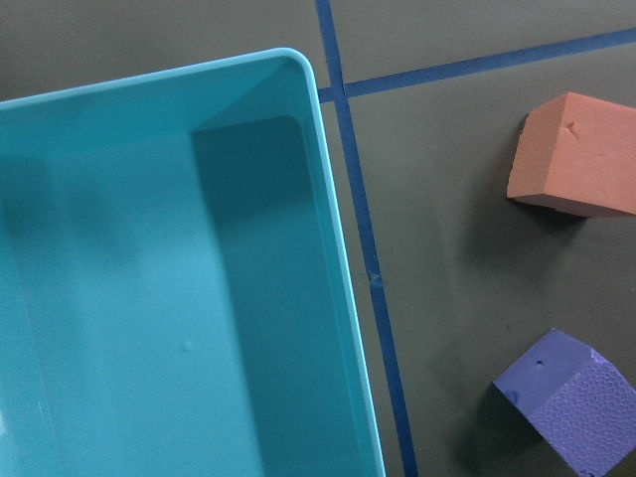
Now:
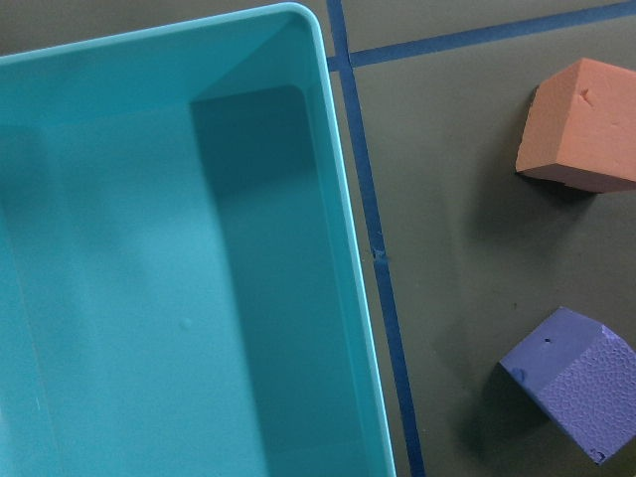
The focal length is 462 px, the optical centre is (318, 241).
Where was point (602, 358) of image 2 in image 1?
[591, 381]
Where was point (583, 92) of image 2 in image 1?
[569, 125]
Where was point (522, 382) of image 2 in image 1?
[515, 403]
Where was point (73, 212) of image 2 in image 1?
[77, 238]
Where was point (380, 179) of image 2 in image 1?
[374, 205]
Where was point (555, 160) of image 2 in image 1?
[542, 190]
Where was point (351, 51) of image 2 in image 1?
[346, 82]
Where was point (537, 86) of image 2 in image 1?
[527, 115]
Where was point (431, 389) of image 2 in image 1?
[426, 409]
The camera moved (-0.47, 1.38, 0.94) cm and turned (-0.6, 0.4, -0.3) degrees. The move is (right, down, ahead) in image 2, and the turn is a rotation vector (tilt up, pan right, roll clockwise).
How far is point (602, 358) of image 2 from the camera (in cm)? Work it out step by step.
Match in image 1: (591, 381)
Lens distortion: small
With the camera's turn undone = (591, 381) rotated by (0.6, -0.4, 0.3) degrees = (585, 377)
Disparity in y = 377 - 358 = 19 px
Pixels from centre = 377 - 241 = 136 px
Depth = (focal length × move down - pixels from centre × move ahead) / disparity = (462 × 1.38 - 136 × 0.94) / 19 = (637.56 - 127.84) / 19 = 509.72 / 19 = 26.8 cm
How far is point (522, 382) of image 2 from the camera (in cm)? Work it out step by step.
Match in image 1: (515, 403)
Lens distortion: small
With the camera's turn undone = (515, 403) rotated by (0.6, -0.4, 0.3) degrees = (510, 398)
Disparity in y = 398 - 382 = 16 px
Pixels from centre = 398 - 241 = 157 px
Depth = (focal length × move down - pixels from centre × move ahead) / disparity = (462 × 1.38 - 157 × 0.94) / 16 = (637.56 - 147.58) / 16 = 489.98 / 16 = 30.6 cm
